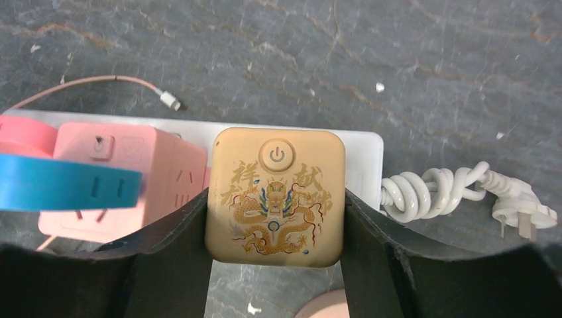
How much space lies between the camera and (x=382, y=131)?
0.229 meters

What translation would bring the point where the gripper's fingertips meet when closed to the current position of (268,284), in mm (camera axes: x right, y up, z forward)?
(-7, -79, 71)

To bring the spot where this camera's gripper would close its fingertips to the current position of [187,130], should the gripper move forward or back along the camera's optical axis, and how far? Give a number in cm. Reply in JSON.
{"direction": "forward", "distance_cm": 6.6}

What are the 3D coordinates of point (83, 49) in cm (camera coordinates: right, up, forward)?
(-18.6, 10.5, 26.9)

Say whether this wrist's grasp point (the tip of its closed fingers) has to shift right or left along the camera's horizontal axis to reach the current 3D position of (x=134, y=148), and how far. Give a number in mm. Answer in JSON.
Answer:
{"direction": "left", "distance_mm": 78}

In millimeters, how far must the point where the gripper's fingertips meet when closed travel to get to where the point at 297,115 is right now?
105

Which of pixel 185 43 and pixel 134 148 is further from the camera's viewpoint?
pixel 185 43

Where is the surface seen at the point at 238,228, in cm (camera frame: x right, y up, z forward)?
(-1.5, -2.6, 10.9)

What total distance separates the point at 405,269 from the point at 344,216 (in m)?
0.053

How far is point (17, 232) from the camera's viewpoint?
0.248 m

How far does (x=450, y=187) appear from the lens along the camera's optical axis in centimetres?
19.3

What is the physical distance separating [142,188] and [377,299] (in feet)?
0.418

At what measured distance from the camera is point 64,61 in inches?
10.59

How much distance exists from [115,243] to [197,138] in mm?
140

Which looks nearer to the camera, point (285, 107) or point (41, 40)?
point (285, 107)

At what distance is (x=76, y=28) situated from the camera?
27.3 centimetres

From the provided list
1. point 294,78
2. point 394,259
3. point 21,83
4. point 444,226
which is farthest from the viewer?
point 21,83

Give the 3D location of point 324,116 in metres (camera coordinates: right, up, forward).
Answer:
(0.037, 0.035, 0.235)

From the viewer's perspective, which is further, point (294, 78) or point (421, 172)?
point (294, 78)

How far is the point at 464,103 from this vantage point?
22.6 centimetres

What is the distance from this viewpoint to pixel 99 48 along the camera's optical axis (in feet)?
0.877

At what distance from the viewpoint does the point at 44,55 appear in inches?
10.73

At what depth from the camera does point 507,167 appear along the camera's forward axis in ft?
0.707

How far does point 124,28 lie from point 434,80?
281 millimetres

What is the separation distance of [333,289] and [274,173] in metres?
0.144

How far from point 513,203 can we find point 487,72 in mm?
106

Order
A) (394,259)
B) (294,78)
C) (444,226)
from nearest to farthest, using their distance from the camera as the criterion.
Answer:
(394,259) < (444,226) < (294,78)
